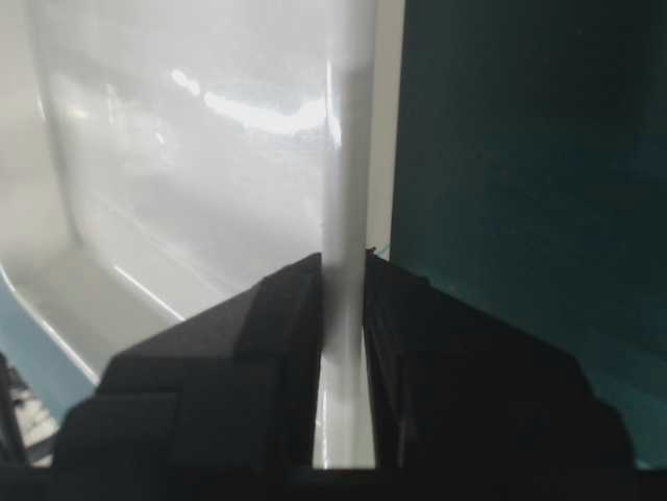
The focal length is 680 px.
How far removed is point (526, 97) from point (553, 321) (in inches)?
1.95

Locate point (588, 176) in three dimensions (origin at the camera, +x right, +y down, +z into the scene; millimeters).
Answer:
(51, -16, 133)

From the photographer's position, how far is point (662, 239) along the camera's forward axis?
0.414 feet

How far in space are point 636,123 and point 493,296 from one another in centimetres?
5.4

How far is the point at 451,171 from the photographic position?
0.159 m

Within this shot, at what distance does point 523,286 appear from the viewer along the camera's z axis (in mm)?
154

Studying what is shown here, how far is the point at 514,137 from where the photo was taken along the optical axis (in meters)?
0.143

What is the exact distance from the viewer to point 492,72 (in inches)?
5.59

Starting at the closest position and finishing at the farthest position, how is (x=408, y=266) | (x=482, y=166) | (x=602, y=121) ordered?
(x=602, y=121) → (x=482, y=166) → (x=408, y=266)

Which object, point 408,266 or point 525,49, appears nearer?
point 525,49

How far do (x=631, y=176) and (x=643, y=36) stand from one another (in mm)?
25

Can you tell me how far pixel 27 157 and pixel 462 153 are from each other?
0.818 ft

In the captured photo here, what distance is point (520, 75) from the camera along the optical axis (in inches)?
5.41

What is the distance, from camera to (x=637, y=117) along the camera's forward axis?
0.122 m

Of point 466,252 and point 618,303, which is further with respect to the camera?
point 466,252

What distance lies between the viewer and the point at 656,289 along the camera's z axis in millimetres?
130

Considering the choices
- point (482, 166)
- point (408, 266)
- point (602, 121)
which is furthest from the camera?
point (408, 266)

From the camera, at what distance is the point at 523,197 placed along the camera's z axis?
0.480 ft

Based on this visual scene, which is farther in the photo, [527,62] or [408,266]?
[408,266]

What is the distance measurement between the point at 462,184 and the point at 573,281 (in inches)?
1.32

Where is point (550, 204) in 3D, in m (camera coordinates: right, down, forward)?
(0.046, -0.012, 0.142)

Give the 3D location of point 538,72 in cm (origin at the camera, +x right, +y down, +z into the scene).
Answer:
(4.1, -3.7, 13.4)

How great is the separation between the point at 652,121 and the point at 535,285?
4.5cm
